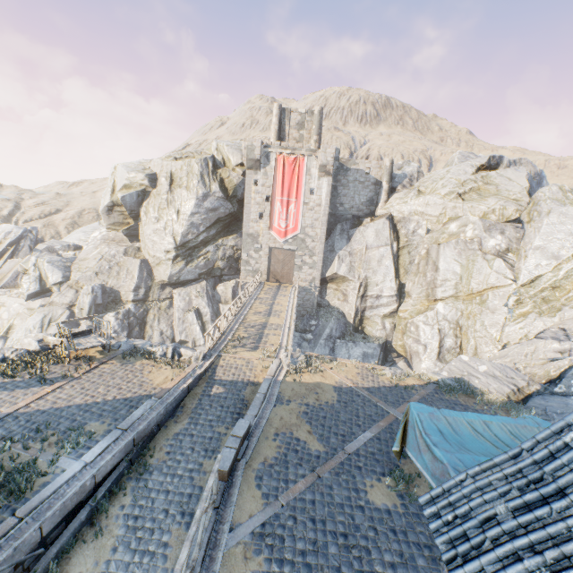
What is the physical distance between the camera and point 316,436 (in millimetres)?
10031

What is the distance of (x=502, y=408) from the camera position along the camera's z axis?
12.7 m

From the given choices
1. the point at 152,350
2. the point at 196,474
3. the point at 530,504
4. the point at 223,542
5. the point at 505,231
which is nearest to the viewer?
the point at 530,504

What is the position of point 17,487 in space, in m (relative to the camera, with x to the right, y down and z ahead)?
(-6.83, 5.10, 7.27)

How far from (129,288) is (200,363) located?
22979 millimetres

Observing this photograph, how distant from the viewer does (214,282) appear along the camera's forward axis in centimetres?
3416

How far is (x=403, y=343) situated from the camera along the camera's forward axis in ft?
87.4

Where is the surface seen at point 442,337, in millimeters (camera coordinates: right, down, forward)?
(12627, 4089, 23156)

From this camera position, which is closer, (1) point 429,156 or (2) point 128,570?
(2) point 128,570

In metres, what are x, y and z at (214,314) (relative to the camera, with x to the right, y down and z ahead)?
(-8.10, 3.17, 32.19)

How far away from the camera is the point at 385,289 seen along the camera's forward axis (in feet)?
95.5

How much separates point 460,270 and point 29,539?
2778cm

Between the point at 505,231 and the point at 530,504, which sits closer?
the point at 530,504

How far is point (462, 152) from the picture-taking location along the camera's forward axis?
122ft

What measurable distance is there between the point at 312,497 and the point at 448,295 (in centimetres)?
2131

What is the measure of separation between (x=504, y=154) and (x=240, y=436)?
317ft

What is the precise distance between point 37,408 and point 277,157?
89.5 ft

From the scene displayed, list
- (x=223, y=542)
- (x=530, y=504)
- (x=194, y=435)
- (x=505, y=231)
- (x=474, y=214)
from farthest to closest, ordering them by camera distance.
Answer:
1. (x=474, y=214)
2. (x=505, y=231)
3. (x=194, y=435)
4. (x=223, y=542)
5. (x=530, y=504)

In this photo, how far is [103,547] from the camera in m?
7.43

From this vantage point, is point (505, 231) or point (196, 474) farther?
point (505, 231)

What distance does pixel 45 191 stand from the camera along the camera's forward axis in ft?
239

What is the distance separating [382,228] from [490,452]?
27.4 m

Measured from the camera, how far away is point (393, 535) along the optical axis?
701cm
